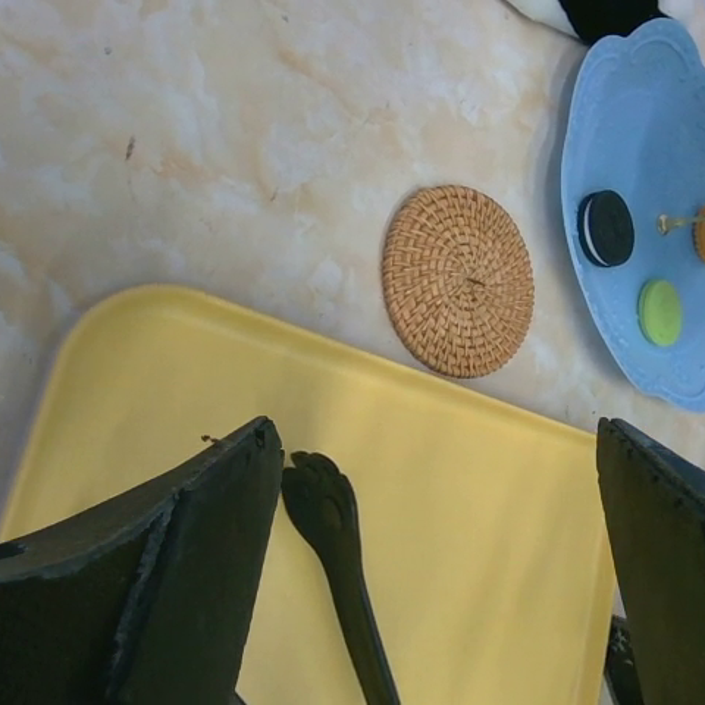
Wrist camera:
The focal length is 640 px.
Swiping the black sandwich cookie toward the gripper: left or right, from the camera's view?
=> left
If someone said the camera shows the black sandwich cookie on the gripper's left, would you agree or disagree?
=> disagree
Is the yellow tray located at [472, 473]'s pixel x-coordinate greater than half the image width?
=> yes
